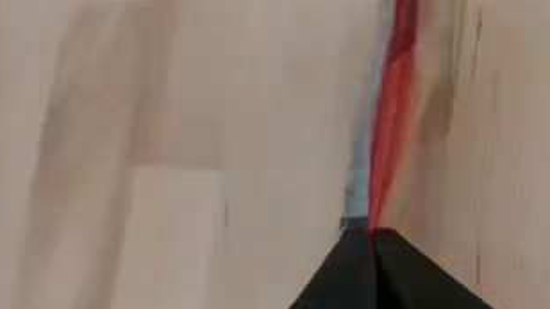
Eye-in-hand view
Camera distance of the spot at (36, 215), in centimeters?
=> Roughly 26.6 cm from the viewpoint.
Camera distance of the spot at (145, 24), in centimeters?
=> Roughly 27.0 cm from the viewpoint.
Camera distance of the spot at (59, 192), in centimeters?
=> Roughly 26.5 cm from the viewpoint.
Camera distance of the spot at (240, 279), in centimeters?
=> Roughly 23.1 cm from the viewpoint.
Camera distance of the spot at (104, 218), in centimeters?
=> Roughly 25.5 cm from the viewpoint.
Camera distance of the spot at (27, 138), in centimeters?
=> Roughly 27.6 cm from the viewpoint.
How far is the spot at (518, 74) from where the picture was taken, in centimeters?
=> Depth: 21.3 cm.
